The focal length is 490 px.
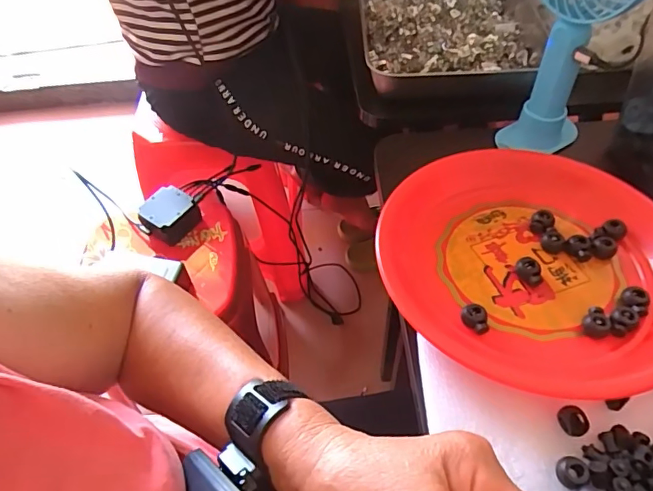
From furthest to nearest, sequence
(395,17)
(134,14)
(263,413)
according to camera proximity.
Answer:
1. (134,14)
2. (395,17)
3. (263,413)

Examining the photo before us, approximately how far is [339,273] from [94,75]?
4.266 ft

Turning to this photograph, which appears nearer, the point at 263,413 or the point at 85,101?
the point at 263,413

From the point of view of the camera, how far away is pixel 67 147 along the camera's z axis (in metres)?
1.725

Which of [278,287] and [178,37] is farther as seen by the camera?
[278,287]

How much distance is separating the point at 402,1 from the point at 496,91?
21.9 centimetres

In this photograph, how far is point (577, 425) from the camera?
0.986ft

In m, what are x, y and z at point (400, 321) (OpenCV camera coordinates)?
(0.119, 0.123, 0.796)

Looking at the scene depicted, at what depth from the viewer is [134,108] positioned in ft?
5.592

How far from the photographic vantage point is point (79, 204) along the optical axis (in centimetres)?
184.0

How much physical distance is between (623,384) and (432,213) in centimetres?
18.7

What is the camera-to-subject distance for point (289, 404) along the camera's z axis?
281mm

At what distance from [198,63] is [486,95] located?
1.497ft

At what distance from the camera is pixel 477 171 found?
1.450 ft

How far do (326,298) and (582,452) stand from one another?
917mm

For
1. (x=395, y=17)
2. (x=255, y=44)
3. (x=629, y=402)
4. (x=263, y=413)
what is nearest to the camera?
(x=263, y=413)

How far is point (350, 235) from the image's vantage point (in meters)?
1.344

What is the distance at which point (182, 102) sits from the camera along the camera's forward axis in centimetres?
80.2

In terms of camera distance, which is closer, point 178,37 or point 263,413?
point 263,413

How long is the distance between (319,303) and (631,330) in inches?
36.04

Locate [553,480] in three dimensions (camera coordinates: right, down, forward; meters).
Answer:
(0.134, 0.138, 0.290)

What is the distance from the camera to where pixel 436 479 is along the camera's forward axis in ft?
0.740

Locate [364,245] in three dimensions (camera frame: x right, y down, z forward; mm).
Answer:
(102, 1, 1317)
